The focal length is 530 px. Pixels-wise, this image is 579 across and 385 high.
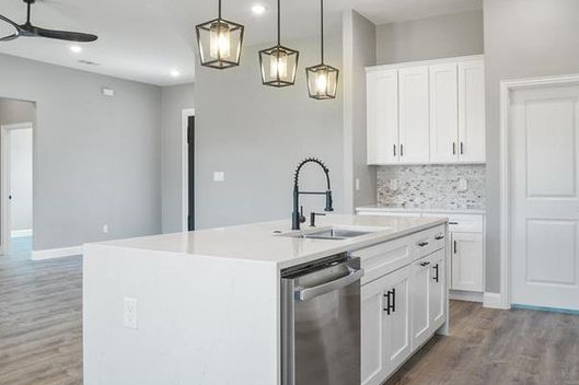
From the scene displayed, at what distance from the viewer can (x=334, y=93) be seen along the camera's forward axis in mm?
3879

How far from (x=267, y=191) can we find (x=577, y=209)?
342cm

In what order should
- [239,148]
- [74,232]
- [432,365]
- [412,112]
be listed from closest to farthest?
[432,365] → [412,112] → [239,148] → [74,232]

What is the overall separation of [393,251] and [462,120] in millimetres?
2797

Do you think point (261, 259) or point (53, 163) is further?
point (53, 163)

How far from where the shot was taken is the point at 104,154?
8.56m

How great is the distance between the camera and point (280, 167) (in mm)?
6389

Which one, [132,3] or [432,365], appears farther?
[132,3]

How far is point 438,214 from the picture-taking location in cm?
498

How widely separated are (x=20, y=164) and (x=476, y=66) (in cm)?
935

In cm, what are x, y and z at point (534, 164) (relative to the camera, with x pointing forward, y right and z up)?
(471, 220, 25)

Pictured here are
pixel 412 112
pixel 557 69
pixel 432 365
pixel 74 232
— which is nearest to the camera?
pixel 432 365

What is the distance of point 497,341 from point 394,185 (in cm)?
247

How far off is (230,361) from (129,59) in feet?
21.5

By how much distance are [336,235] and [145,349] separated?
143 centimetres

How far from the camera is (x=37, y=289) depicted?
5616mm

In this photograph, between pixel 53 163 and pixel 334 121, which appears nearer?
pixel 334 121

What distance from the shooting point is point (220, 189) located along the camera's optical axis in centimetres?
691

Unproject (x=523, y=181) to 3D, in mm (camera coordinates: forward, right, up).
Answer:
(4759, 2124, 103)

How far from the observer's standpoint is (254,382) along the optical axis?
1.84 m

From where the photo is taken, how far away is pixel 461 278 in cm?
495

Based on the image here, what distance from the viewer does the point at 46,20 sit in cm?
587

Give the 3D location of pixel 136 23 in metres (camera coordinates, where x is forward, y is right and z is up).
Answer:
(5.93, -1.72, 1.89)
